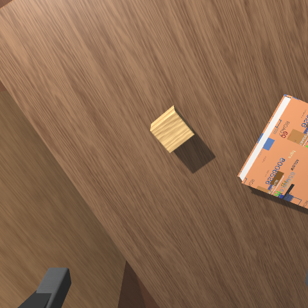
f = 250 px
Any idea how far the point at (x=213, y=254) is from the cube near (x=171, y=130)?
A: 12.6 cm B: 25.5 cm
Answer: B
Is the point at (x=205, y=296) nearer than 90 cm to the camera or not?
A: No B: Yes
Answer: B
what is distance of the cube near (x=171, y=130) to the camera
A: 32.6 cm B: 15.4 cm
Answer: A
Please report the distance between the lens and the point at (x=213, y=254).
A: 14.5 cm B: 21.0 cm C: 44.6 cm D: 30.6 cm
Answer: C
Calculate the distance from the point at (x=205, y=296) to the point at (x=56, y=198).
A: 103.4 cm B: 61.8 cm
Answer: B
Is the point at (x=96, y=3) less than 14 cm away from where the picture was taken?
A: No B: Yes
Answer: A
